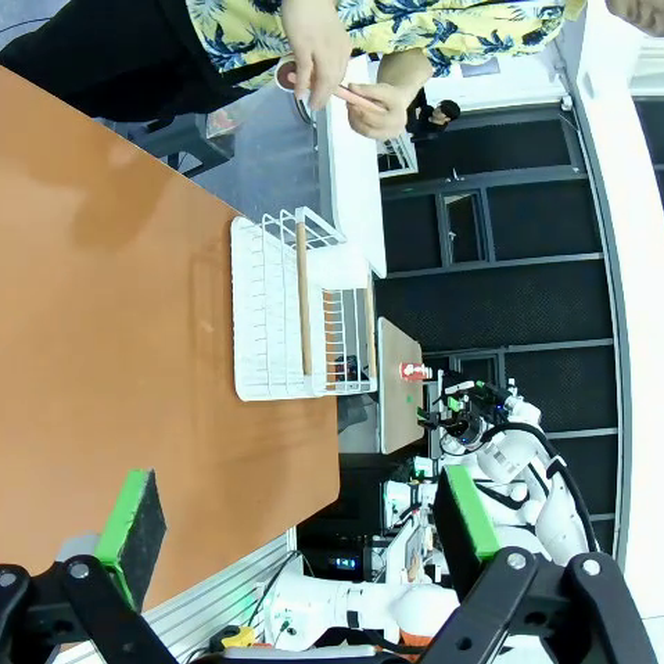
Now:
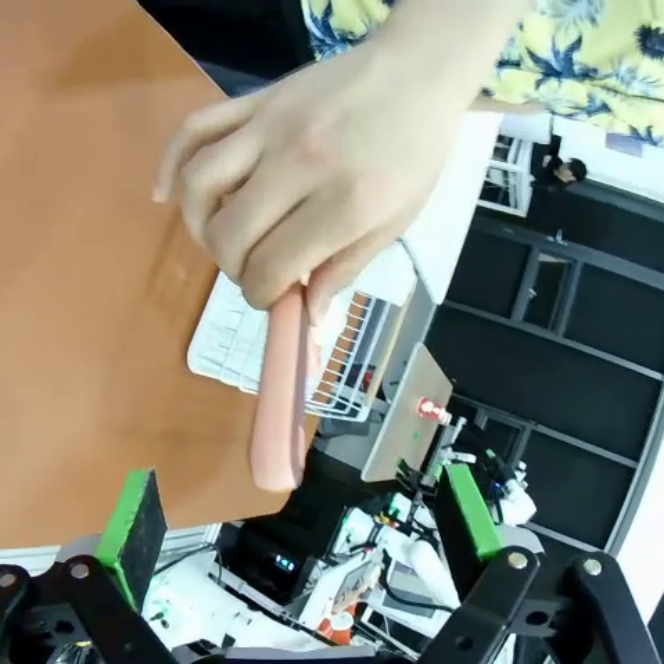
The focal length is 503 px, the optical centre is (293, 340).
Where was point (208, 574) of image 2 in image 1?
[305, 575]
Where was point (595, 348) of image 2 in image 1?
[529, 258]
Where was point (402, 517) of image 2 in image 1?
[429, 473]
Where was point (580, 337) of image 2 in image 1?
[511, 254]
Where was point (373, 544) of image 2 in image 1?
[417, 504]
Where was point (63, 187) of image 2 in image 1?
[116, 291]
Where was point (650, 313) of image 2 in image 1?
[565, 204]
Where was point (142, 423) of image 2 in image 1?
[224, 455]
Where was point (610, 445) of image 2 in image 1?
[581, 335]
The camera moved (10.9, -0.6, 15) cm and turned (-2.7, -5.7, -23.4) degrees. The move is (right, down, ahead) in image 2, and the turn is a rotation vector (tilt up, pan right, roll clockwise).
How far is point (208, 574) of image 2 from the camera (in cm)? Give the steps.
In image 1: (305, 575)
Lens distortion: too large to triangulate
Depth by eye ≈ 100.4 cm
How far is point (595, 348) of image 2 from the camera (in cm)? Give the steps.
In image 1: (529, 258)
Lens distortion: too large to triangulate
Depth by eye ≈ 433.1 cm
